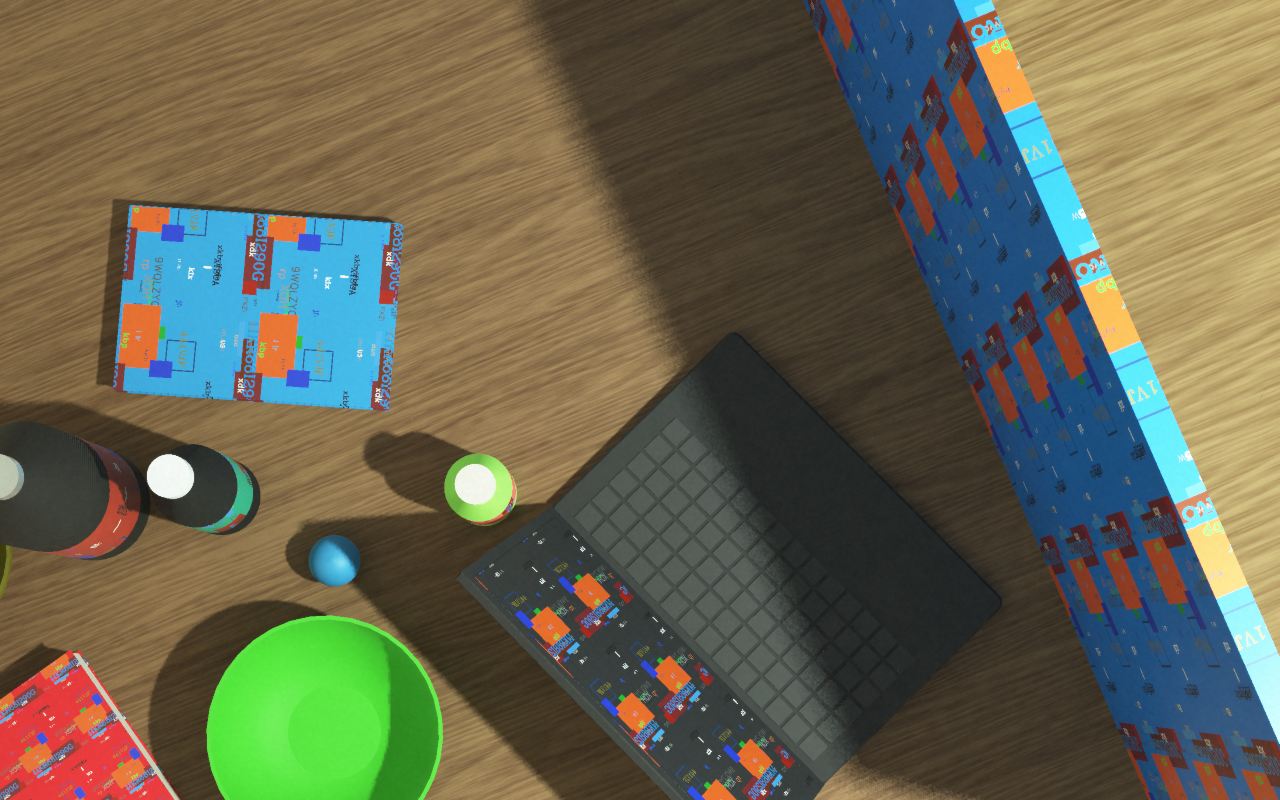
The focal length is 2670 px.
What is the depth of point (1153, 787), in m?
2.014
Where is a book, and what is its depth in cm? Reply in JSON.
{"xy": [258, 307], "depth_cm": 208.5}
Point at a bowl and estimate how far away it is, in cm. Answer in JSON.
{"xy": [324, 716], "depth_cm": 206.8}
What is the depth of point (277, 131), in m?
2.118
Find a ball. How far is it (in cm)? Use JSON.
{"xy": [334, 560], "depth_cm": 204.4}
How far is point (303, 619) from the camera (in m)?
2.015
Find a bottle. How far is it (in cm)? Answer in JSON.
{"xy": [204, 489], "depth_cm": 191.5}
